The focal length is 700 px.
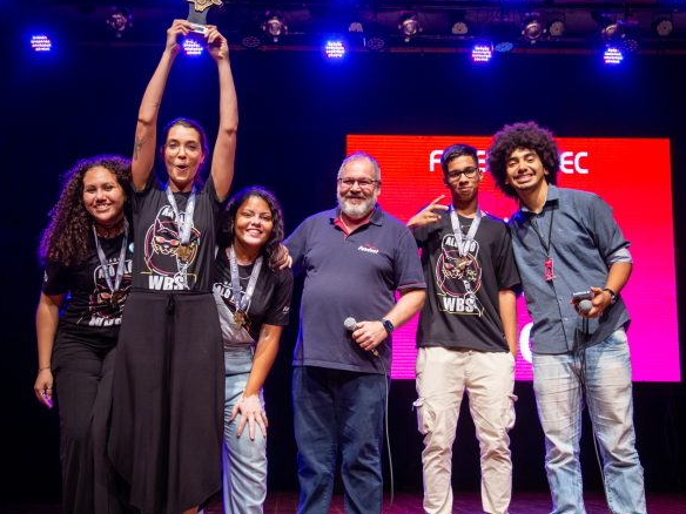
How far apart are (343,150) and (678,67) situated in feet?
9.98

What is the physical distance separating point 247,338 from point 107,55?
402cm

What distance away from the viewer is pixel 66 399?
2594 mm

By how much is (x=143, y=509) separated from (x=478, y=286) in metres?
1.78

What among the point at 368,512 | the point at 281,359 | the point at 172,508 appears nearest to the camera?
the point at 172,508

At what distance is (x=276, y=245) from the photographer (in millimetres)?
2967

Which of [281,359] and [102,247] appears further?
[281,359]

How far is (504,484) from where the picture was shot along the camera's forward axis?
3137mm

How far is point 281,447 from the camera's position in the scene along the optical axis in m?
5.65

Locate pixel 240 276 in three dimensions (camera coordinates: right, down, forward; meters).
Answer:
(-0.43, 0.08, 2.93)

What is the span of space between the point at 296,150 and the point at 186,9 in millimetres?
1400

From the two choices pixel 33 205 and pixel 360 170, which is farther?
pixel 33 205

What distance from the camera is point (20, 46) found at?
19.4 ft

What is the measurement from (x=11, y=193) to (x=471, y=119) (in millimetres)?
3932

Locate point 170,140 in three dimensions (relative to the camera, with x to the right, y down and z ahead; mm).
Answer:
(-673, -456, 2733)

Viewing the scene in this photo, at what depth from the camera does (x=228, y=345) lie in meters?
2.90

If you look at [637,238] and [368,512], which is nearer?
[368,512]

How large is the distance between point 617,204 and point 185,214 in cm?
413

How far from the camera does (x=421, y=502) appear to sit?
493 cm

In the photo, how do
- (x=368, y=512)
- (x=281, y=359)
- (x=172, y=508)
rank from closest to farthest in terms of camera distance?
(x=172, y=508) < (x=368, y=512) < (x=281, y=359)

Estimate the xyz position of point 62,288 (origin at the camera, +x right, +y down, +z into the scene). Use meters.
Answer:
(-1.14, 0.13, 2.83)

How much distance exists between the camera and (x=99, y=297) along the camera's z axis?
2738 millimetres

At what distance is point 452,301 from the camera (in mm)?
3328
